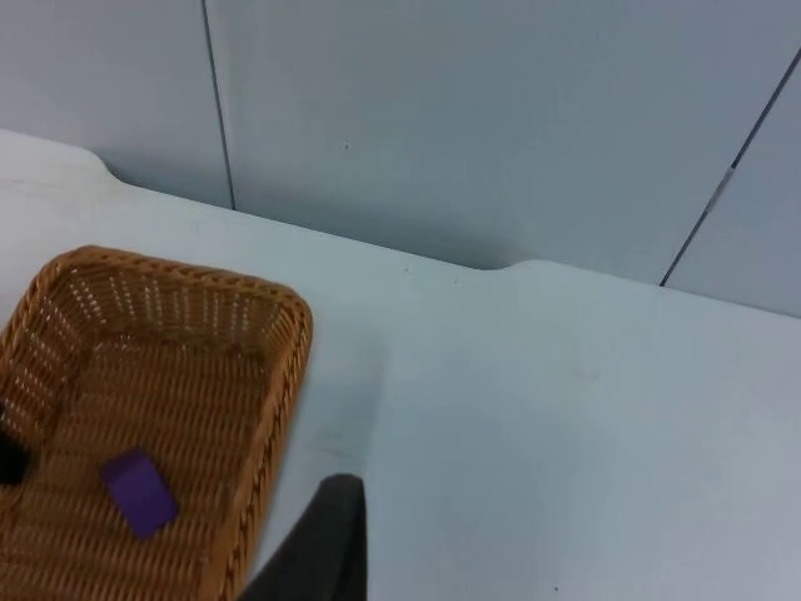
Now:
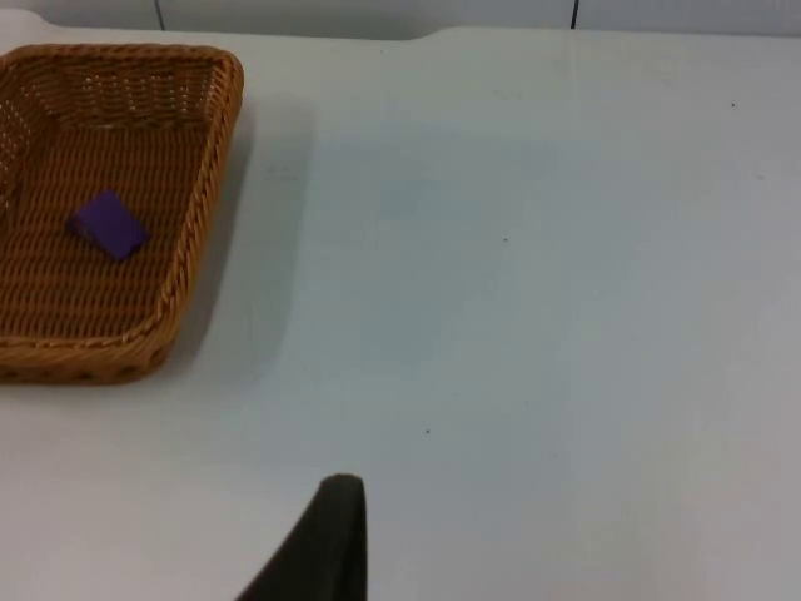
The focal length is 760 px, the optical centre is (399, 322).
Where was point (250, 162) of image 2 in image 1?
[303, 409]
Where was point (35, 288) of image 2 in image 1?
[58, 564]
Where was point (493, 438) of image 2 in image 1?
out of view
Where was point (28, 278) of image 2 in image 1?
[52, 548]
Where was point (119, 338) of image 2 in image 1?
out of view
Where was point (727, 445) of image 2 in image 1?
out of view
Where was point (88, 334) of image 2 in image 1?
out of view
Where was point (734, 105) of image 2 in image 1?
out of view
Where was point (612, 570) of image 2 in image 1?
out of view
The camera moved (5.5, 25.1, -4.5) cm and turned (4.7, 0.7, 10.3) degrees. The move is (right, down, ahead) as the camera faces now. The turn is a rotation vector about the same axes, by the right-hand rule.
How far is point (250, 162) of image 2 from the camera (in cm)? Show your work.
In image 1: (303, 409)
Lens distortion: small
With the camera's turn undone = (303, 409) rotated by (-4.7, -0.7, -10.3) degrees = (315, 490)
Parallax in y = 490 - 162 = 328 px
Pixels from centre = 490 - 322 = 168 px
Depth = (focal length * move down - pixels from centre * move ahead) / parallax = (760 * 25.1 - 168 * (-4.5)) / 328 = (19076 - (-756)) / 328 = 19832 / 328 = 60.5 cm
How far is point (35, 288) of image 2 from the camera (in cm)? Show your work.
In image 1: (58, 564)
Lens distortion: small
With the camera's turn undone = (58, 564) rotated by (-4.7, -0.7, -10.3) degrees = (92, 697)
Parallax in y = 697 - 288 = 409 px
Pixels from centre = 697 - 322 = 375 px
Depth = (focal length * move down - pixels from centre * move ahead) / parallax = (760 * 25.1 - 375 * (-4.5)) / 409 = (19076 - (-1687.5)) / 409 = 20763.5 / 409 = 50.8 cm
